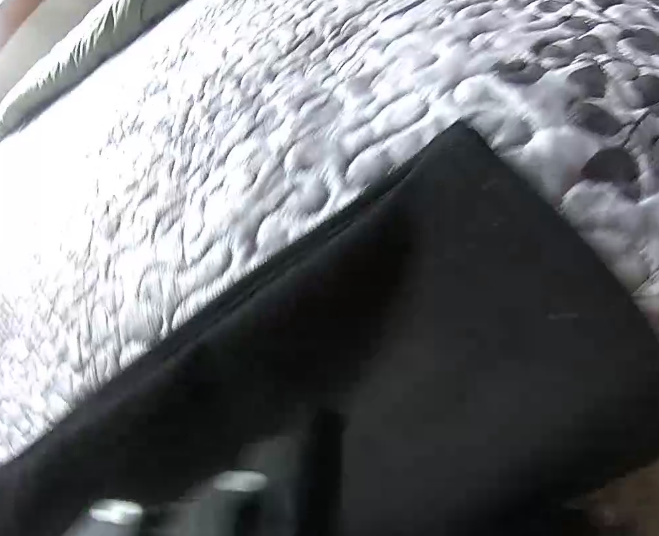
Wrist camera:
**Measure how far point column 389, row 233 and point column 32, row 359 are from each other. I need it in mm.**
Estimated: 287 mm.

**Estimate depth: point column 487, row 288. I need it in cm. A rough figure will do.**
I'd say 11 cm.

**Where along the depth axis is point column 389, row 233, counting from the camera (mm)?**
I'd estimate 133 mm.

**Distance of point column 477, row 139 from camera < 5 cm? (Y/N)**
N

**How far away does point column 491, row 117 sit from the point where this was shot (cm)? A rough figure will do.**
14 cm or so.

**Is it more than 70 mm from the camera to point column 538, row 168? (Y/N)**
Y

